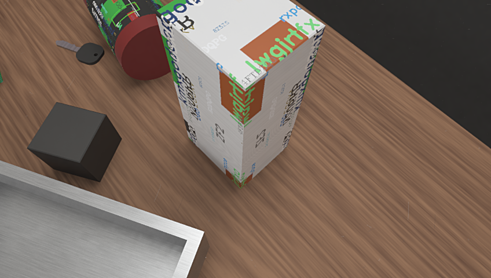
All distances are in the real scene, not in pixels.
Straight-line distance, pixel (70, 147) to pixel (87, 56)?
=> 5.3 in.
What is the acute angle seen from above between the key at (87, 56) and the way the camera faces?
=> 71 deg.
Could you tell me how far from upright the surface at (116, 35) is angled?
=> 40 deg.
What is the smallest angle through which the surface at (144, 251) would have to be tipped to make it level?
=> 0 deg.
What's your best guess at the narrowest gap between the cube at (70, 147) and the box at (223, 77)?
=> 2.4 in.
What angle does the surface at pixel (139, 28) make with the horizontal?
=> 11 deg.
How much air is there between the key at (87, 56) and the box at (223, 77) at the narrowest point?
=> 5.3 in.
